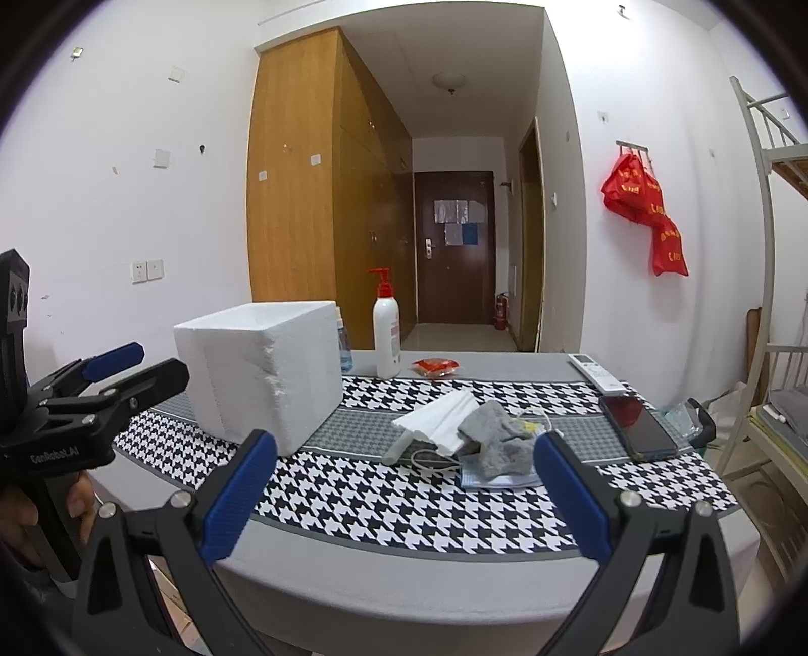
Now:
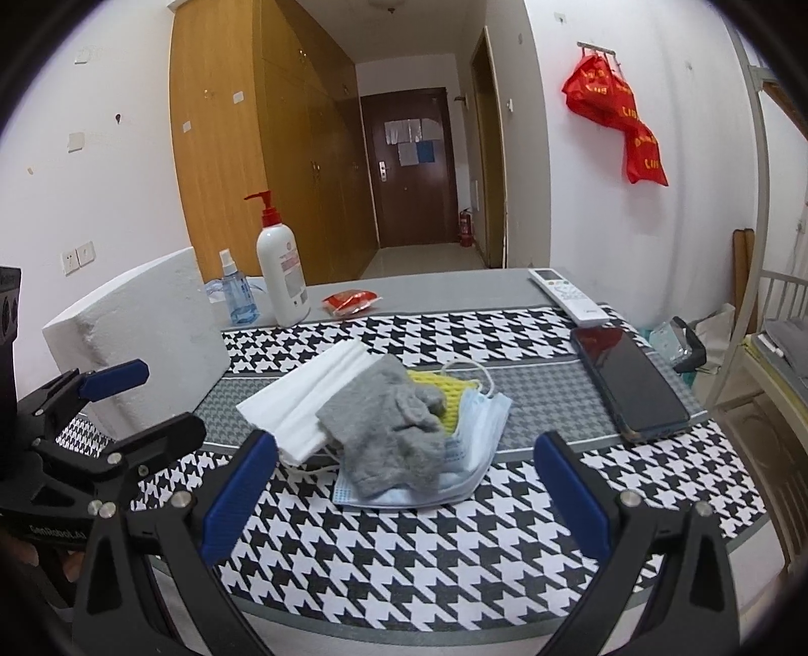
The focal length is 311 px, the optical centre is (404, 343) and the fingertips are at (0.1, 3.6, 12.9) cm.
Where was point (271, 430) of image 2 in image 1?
[429, 435]
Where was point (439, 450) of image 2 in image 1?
[535, 447]
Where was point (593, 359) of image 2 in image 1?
[614, 415]
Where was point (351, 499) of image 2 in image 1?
[474, 482]
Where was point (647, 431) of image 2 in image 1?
[648, 453]
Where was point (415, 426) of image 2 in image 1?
[517, 437]
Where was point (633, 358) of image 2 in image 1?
[641, 414]
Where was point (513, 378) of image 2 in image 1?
[561, 424]
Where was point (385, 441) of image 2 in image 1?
[497, 447]
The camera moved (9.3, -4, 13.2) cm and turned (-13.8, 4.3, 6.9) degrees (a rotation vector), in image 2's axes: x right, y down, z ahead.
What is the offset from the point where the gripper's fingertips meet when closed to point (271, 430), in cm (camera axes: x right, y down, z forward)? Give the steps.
In image 1: (429, 435)
Lens distortion: too large to triangulate
Estimated depth ≈ 17.8 cm
Right of the camera ≈ -8.4 cm
Down from the camera ≈ 5.5 cm
Offset = (right, down, depth) - fingertips = (-8.4, 5.5, 17.8) - (0.1, 3.6, 12.9) = (-8.5, 1.9, 4.9) cm
Would closing now pinch that exact spot? no
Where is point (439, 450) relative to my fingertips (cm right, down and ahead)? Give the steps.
In image 1: (535, 447)
Lens distortion: too large to triangulate
Estimated depth ≈ 16.1 cm
Right of the camera ≈ 1.9 cm
Down from the camera ≈ 5.8 cm
Offset = (right, down, depth) - fingertips = (1.9, 5.8, 16.1) - (0.1, 3.6, 12.9) = (1.8, 2.2, 3.2) cm
Would closing now pinch that exact spot? no
